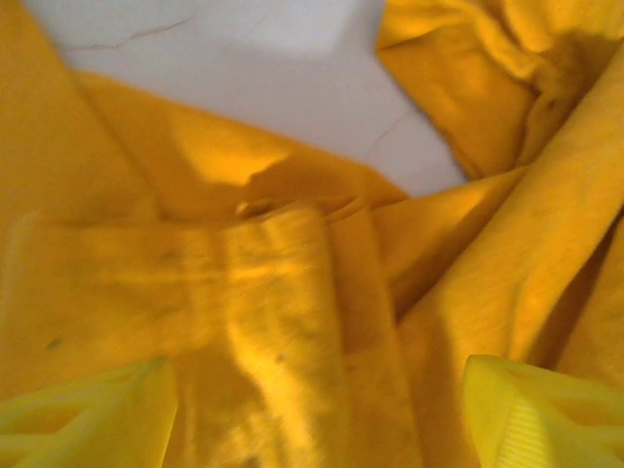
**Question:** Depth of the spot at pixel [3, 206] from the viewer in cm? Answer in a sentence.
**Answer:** The estimated depth of the spot at pixel [3, 206] from the camera is 16 centimetres.

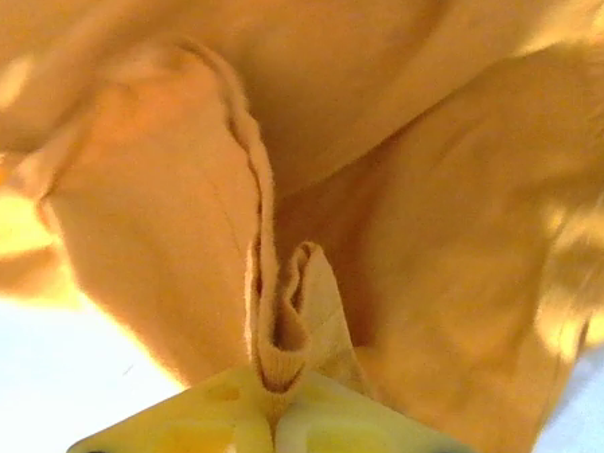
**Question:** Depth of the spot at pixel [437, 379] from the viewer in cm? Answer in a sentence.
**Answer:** The estimated depth of the spot at pixel [437, 379] from the camera is 17 centimetres.

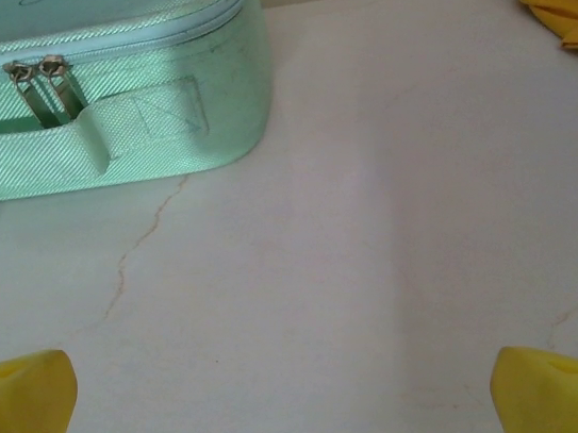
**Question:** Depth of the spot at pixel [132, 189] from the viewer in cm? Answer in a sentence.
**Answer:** The estimated depth of the spot at pixel [132, 189] from the camera is 24 centimetres.

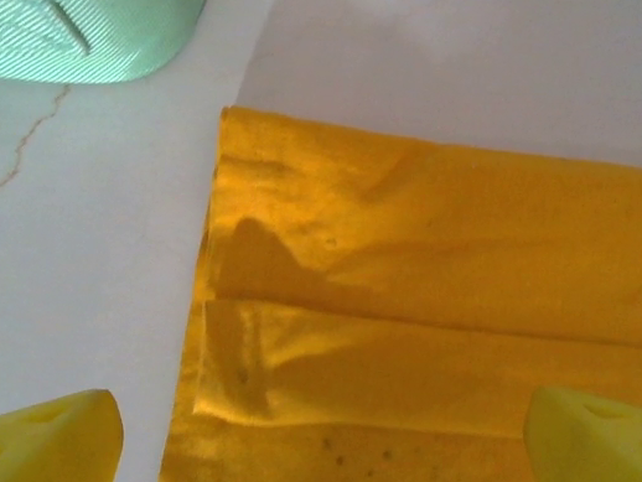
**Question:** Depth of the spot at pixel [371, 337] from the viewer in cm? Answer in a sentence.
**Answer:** The estimated depth of the spot at pixel [371, 337] from the camera is 17 centimetres.

